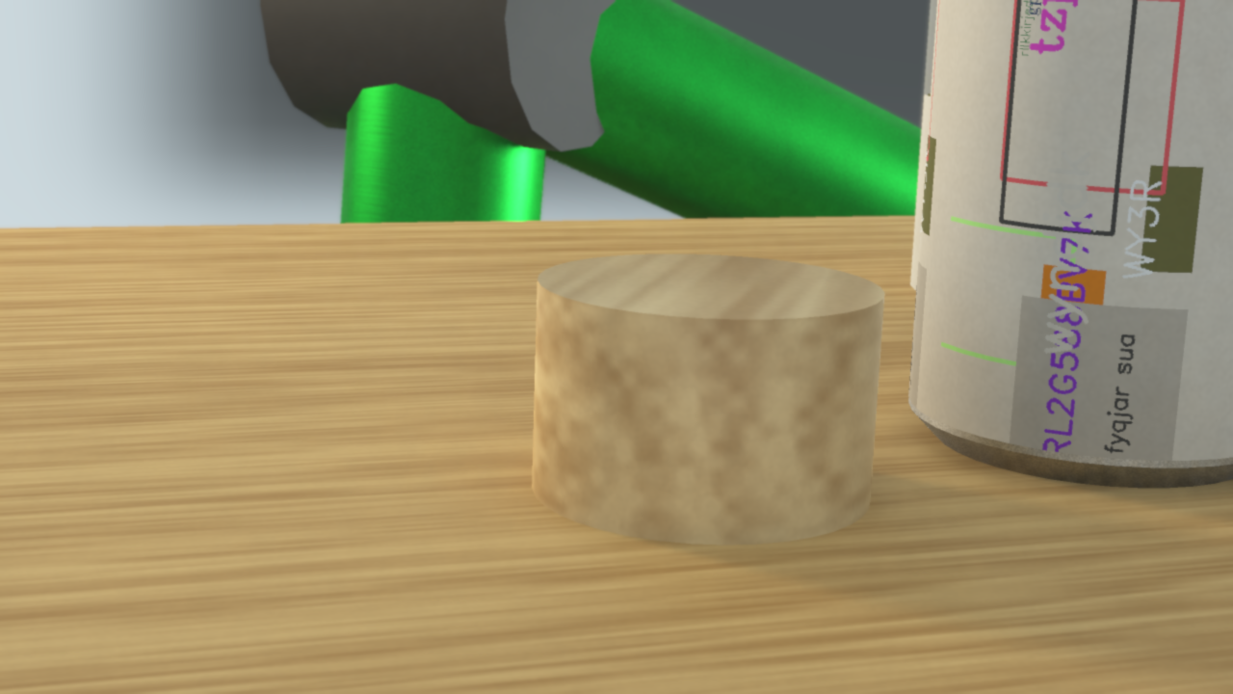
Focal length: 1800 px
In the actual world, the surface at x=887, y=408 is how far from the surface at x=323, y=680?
around 13.0 centimeters
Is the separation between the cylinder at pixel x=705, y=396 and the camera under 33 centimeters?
yes
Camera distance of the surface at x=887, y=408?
around 27.6 centimeters
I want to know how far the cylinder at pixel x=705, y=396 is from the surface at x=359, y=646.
around 5.2 centimeters
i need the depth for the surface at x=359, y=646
around 17.6 centimeters
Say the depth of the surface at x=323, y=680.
around 16.8 centimeters
